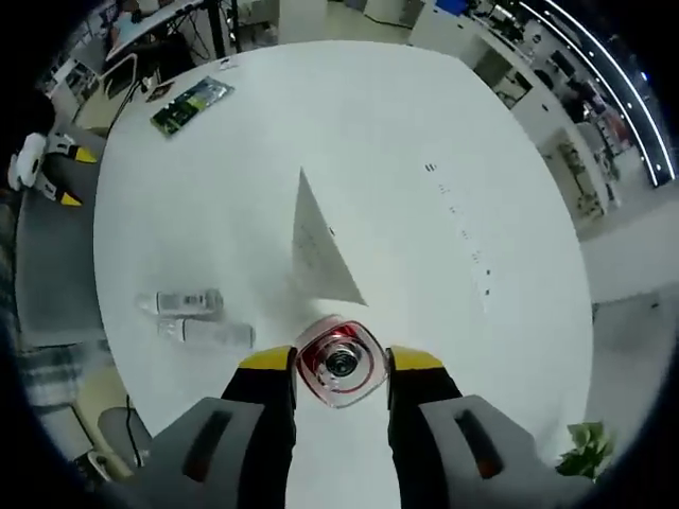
Is it the case that the point at [325, 136] is closer to the camera than the point at [197, 353]?
[A] No
[B] Yes
A
How much distance separates the camera from the point at [263, 232]?
[A] 68.5 cm
[B] 42.2 cm
[C] 26.0 cm
C
I want to know how far the point at [264, 144] is from the camera.
[A] 16.6 cm
[B] 29.0 cm
[C] 50.5 cm
B
